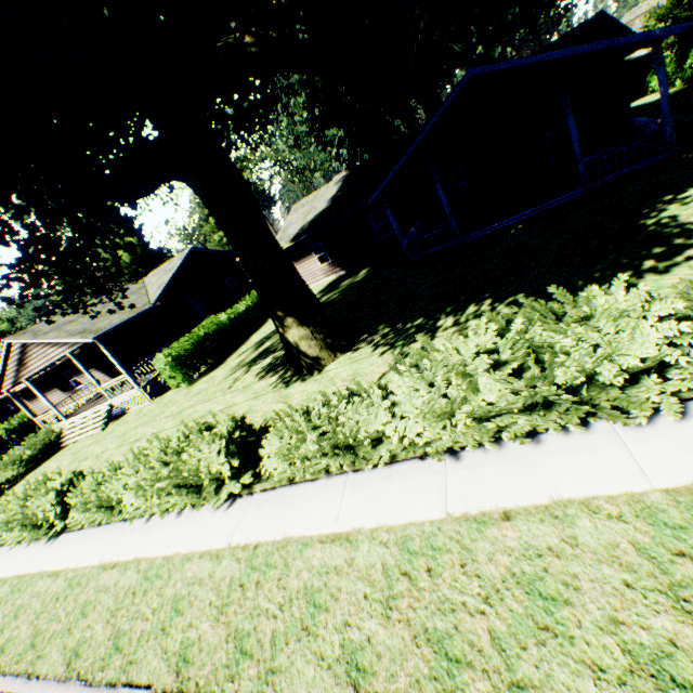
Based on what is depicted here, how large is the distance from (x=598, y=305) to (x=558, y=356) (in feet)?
3.87

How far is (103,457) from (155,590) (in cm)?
1160

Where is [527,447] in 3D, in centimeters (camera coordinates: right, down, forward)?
(253, 141, 483)

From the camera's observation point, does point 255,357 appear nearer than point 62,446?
Yes

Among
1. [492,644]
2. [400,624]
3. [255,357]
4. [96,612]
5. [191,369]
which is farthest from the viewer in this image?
[191,369]

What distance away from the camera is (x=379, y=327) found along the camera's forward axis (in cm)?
1198

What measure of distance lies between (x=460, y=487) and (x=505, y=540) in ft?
3.09

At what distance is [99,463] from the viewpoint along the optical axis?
1461cm

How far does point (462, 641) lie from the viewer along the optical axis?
3.34 m

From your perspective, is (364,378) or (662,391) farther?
(364,378)

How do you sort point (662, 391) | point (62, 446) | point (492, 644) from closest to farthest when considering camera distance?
point (492, 644), point (662, 391), point (62, 446)

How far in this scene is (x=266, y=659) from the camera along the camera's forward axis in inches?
162

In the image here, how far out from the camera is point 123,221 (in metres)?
8.80

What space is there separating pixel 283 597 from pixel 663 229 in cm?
1102

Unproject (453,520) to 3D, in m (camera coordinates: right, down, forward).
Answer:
(1.37, 2.23, 4.45)

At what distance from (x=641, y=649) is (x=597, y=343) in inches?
127

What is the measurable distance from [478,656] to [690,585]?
190 centimetres

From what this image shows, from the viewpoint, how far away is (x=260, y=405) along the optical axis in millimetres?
11289

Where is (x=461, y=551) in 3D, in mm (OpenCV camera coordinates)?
(1351, 2403, 4059)

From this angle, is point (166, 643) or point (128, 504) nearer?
point (166, 643)

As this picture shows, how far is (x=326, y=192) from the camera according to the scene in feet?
84.9

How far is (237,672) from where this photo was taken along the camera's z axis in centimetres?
414

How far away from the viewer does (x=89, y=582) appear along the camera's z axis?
732 centimetres
